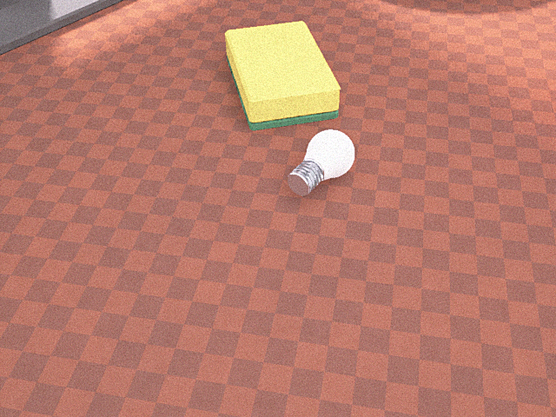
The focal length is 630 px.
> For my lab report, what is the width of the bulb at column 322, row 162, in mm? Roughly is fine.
23 mm.
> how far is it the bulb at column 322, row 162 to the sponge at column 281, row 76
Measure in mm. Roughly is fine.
93 mm.
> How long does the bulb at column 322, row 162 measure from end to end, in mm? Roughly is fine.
47 mm.
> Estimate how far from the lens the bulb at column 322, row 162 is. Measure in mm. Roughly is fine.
381 mm.
